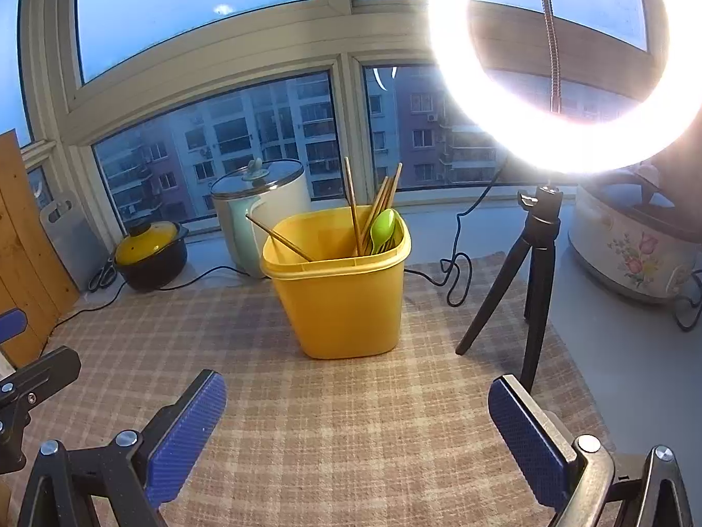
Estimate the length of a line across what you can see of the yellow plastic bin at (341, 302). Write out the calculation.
Real size ≈ 17.6 cm
Opposite edges: (321, 358), (342, 207)
Size in pixels = √((342 - 321)² + (358 - 207)²) = 152 px
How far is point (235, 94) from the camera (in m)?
0.545
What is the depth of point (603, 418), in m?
0.236
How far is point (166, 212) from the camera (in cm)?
69.7
